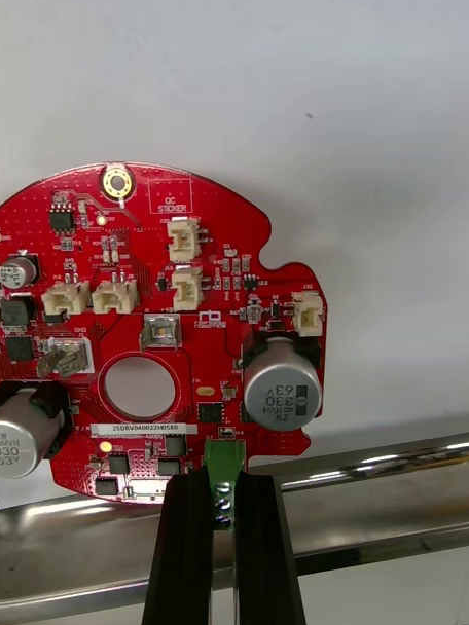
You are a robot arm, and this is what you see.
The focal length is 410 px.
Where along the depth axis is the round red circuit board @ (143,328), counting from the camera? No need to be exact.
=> 11 centimeters
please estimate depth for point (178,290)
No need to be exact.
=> 10 centimeters
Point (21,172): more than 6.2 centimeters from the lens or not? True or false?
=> True
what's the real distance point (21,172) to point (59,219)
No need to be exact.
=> 2 centimeters
